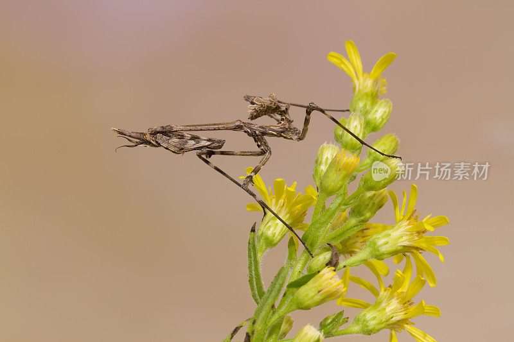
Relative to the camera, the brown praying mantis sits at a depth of 122 millimeters.
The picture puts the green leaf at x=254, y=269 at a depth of 105 millimeters.
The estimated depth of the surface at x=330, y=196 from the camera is 109 millimeters.
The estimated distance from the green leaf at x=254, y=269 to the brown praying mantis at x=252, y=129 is 29 millimeters.
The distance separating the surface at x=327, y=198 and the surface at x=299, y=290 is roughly 17 millimeters.
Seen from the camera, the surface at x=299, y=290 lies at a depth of 100 millimeters.
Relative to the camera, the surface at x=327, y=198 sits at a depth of 109 millimeters.
